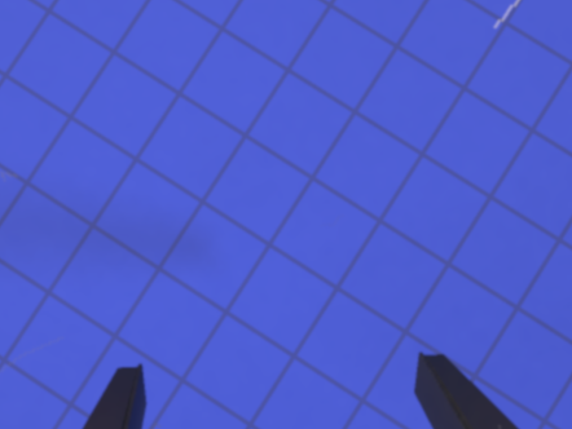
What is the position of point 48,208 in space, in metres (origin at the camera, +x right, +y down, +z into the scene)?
(-0.071, -0.002, 0.154)

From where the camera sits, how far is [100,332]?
0.500 feet

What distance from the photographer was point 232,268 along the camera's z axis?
0.514 ft

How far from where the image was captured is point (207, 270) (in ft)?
0.512

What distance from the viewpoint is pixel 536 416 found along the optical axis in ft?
0.524

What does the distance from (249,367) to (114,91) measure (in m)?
0.092

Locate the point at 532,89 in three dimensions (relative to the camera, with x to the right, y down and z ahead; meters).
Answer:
(0.073, -0.037, 0.168)

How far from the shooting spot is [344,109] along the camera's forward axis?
0.535ft

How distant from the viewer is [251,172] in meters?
0.159

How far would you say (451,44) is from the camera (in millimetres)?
167

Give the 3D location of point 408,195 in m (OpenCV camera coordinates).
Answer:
(0.036, -0.005, 0.162)

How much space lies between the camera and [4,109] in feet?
0.510

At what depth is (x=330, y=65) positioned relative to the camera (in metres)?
0.164
